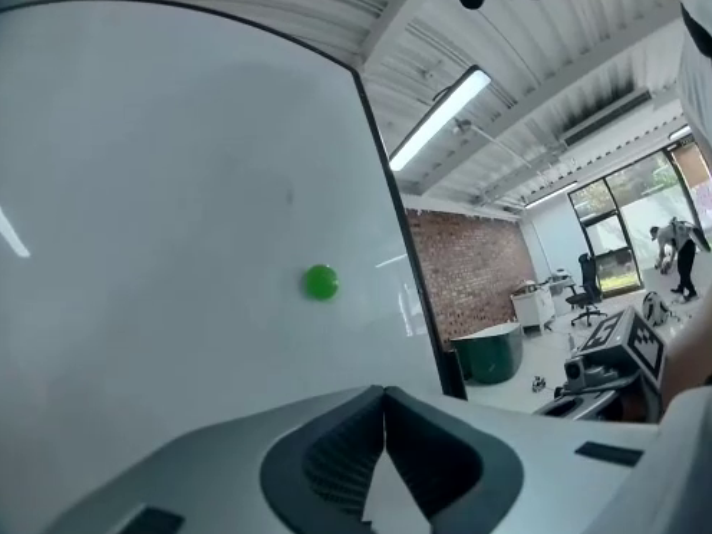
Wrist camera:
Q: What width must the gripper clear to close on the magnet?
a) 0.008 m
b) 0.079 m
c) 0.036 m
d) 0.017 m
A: c
